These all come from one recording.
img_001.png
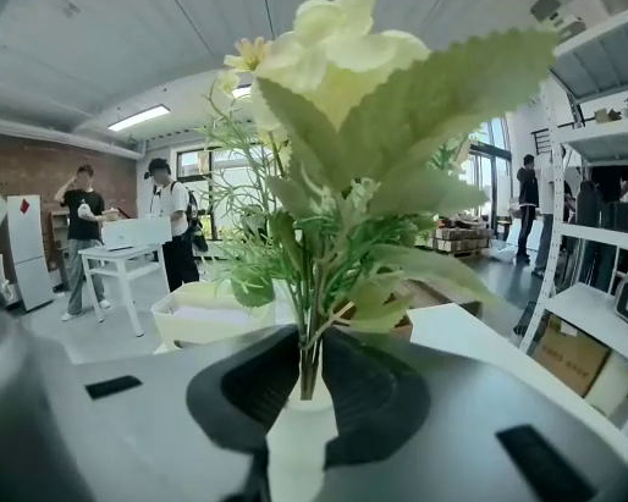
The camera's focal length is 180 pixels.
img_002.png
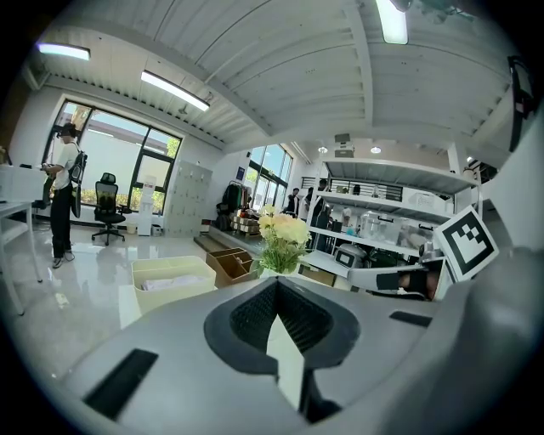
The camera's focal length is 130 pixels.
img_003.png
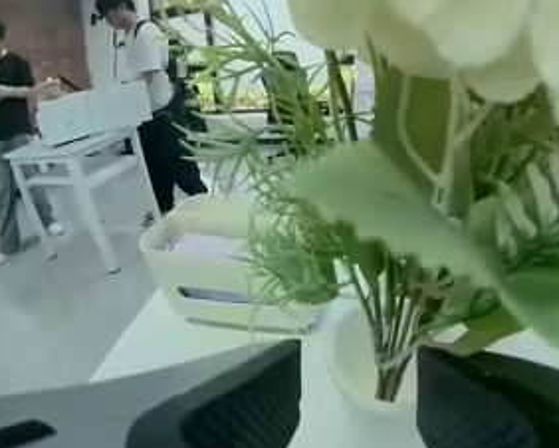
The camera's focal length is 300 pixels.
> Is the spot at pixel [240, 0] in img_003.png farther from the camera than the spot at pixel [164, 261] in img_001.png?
yep
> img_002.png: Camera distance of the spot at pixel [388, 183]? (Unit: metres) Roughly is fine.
1.4 m
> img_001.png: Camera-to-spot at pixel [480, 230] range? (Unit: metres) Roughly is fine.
2.4 m
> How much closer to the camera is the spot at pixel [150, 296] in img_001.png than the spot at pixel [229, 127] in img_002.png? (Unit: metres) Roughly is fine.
0.7 m
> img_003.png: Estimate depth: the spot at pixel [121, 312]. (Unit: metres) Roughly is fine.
1.6 m
